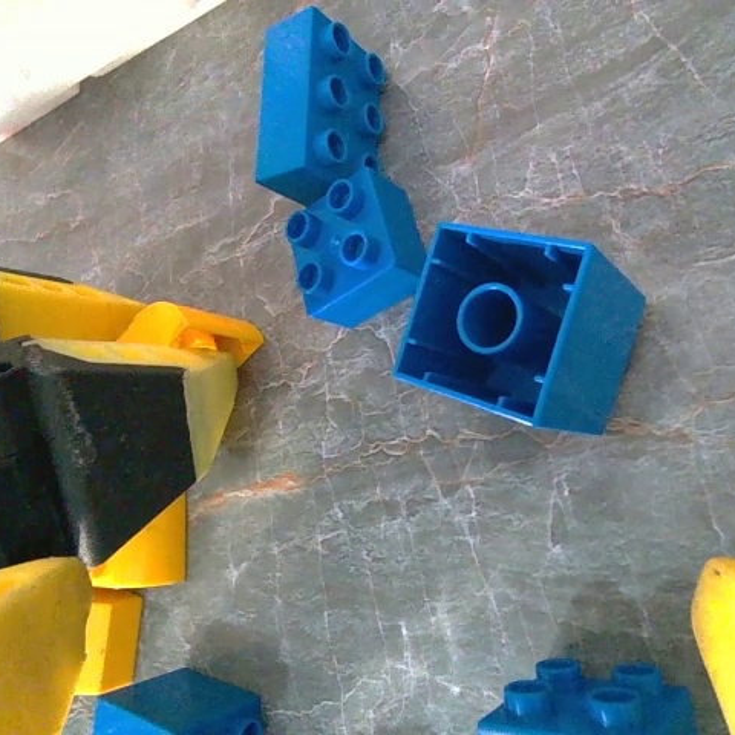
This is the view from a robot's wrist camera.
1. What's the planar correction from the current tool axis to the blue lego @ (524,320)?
2.3cm to the right and 3.3cm up
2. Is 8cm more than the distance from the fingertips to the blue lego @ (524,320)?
yes
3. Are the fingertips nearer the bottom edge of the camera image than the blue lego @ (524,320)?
yes
